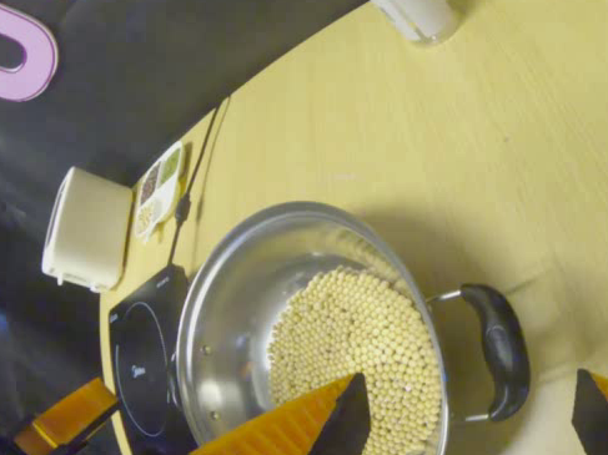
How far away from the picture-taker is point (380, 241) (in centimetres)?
21.3

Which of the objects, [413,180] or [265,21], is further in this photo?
[265,21]

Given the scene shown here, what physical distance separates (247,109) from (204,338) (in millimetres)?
375

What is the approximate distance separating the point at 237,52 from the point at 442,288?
0.498 meters

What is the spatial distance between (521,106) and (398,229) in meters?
0.147

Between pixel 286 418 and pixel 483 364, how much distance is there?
16.4cm

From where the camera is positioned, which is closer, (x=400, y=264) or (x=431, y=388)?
(x=400, y=264)

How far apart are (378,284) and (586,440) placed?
0.210 m

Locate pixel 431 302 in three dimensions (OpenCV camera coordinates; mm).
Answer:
(87, 60, 265)

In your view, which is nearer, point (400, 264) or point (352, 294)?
point (400, 264)

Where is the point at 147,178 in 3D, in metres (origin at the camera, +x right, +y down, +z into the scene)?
(-0.318, -0.101, 0.747)

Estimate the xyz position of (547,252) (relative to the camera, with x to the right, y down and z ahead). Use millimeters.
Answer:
(150, 19, 216)

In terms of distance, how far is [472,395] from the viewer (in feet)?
0.729

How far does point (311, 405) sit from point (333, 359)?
19.5 centimetres

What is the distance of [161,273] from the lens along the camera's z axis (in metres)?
0.480

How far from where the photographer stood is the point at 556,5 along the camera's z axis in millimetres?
262

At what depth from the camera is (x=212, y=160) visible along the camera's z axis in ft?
1.949

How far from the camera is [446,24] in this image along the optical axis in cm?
32.8

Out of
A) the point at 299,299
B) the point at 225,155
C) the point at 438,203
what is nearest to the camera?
the point at 438,203

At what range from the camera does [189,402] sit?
32.8cm

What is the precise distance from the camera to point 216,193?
1.791 feet

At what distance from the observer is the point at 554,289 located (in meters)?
0.205

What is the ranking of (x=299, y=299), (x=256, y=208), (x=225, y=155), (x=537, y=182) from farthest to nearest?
(x=225, y=155)
(x=256, y=208)
(x=299, y=299)
(x=537, y=182)
